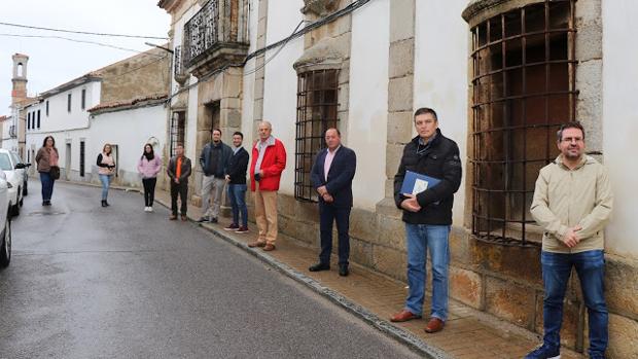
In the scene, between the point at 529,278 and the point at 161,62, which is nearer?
the point at 529,278

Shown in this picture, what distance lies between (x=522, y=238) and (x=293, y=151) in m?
4.66

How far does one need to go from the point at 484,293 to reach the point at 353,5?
3.93 meters

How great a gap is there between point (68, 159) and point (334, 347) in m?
30.8

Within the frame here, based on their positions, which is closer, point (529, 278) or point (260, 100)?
point (529, 278)

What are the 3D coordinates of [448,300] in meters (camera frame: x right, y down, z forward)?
(1.10, 1.04, 4.46)

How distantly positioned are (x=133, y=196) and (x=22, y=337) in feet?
40.5

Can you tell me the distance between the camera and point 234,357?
3445 mm

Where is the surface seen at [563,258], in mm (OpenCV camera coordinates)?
(1507, 489, 3229)

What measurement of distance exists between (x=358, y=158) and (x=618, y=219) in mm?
3425

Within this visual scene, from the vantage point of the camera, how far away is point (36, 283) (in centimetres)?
520

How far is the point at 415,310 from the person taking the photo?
4.24 metres

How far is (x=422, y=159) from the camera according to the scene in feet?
13.4

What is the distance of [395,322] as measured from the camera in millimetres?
4172

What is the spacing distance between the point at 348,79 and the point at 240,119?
4.57 meters

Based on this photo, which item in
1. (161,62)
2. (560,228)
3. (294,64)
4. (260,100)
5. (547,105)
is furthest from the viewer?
(161,62)

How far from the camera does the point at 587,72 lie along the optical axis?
11.8ft

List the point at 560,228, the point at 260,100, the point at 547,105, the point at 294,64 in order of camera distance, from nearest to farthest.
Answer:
the point at 560,228, the point at 547,105, the point at 294,64, the point at 260,100

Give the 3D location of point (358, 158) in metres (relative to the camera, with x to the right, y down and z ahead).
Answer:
(0.49, -0.25, 6.43)

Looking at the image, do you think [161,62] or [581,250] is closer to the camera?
[581,250]

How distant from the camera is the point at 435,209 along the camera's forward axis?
3.97 meters

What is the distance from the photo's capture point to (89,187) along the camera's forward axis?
20.9m

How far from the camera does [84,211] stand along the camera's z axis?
37.0ft
